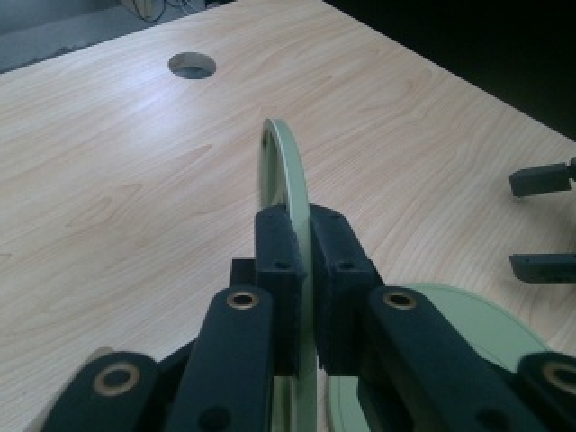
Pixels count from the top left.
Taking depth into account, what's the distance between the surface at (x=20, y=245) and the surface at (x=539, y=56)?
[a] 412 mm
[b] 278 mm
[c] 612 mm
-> c
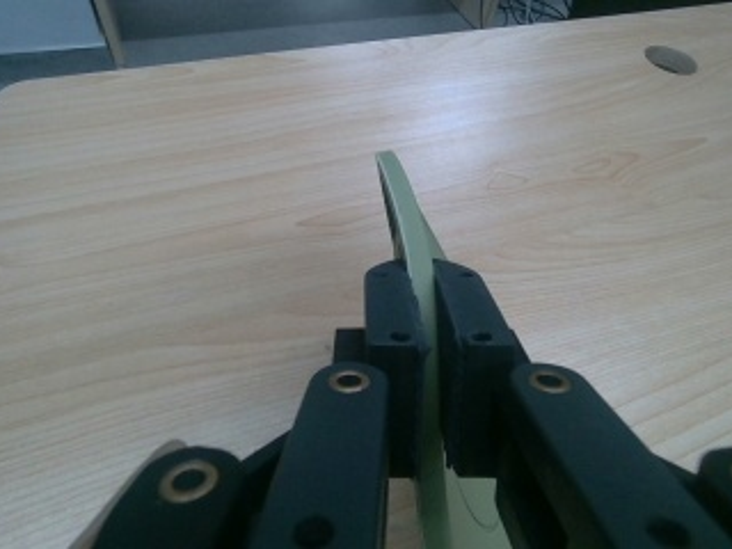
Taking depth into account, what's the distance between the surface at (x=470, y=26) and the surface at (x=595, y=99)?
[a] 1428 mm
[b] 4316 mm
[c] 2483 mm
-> a
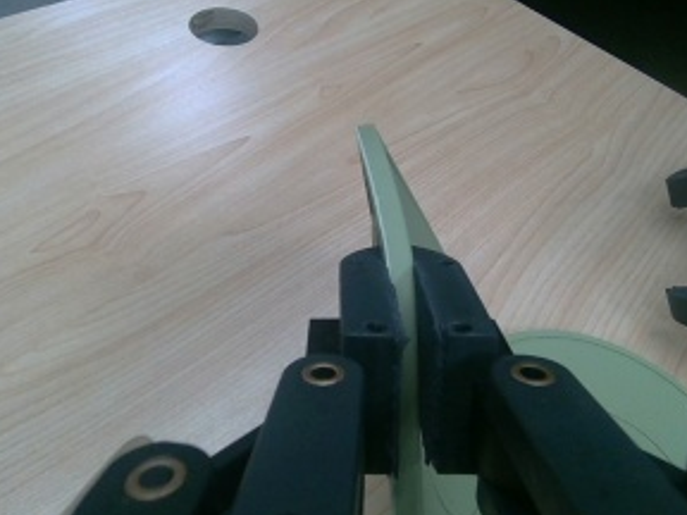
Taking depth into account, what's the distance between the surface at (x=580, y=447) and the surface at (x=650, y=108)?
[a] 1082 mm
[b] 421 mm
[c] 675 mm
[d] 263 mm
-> b
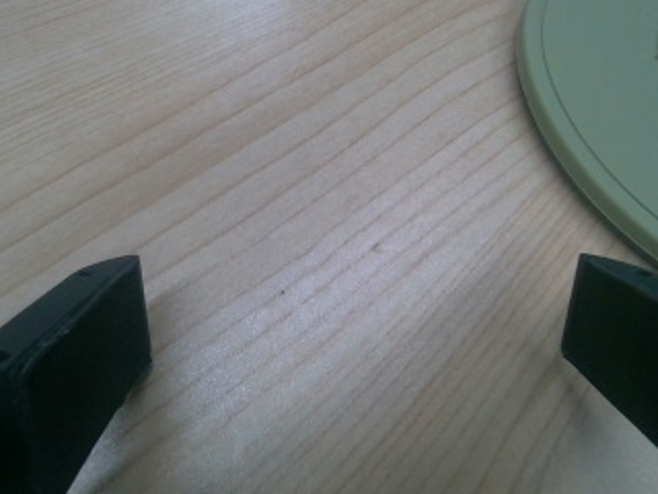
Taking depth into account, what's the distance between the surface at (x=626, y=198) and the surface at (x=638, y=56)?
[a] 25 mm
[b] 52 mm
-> b
